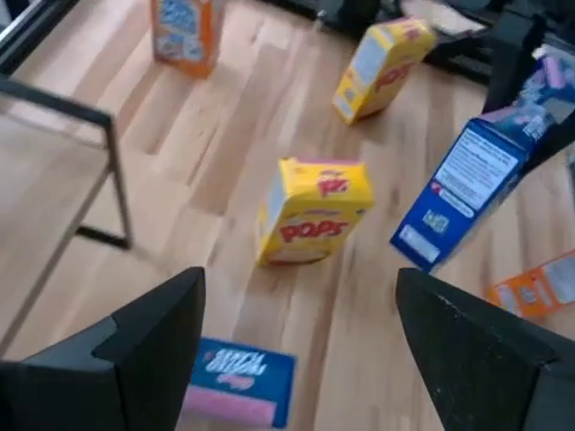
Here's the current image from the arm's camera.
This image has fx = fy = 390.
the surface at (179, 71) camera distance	19.0 inches
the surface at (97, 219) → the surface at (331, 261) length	9.3 inches
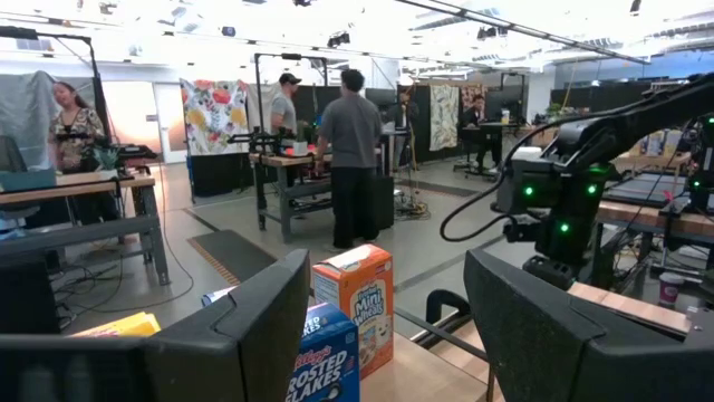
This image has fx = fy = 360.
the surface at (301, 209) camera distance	149.3 inches
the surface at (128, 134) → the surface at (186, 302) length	124.1 inches
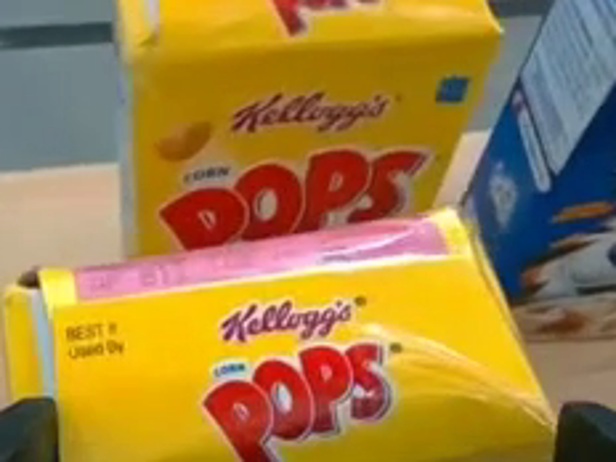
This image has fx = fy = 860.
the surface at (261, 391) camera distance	4.4 inches
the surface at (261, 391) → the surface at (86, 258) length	6.7 inches
